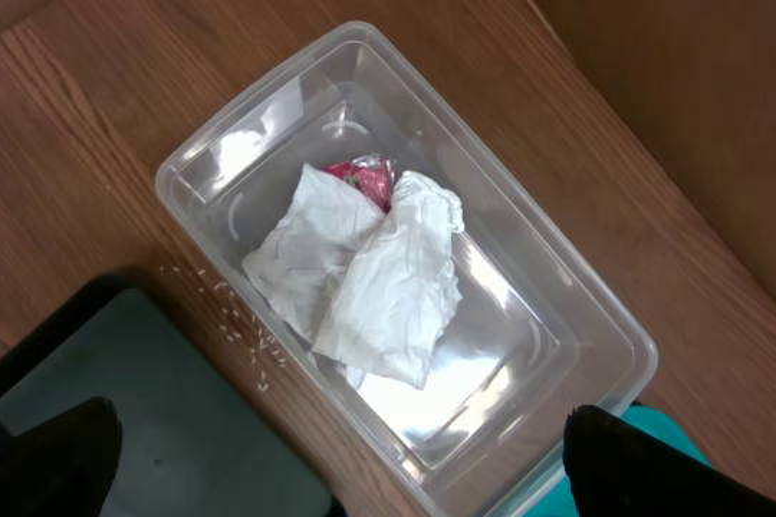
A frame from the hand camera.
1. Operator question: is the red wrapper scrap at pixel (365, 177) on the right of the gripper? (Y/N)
Y
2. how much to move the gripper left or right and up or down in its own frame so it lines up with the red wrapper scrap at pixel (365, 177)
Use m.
0.016 meters to the right, 0.037 meters down
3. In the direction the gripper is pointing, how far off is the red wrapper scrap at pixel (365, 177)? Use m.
0.307 meters
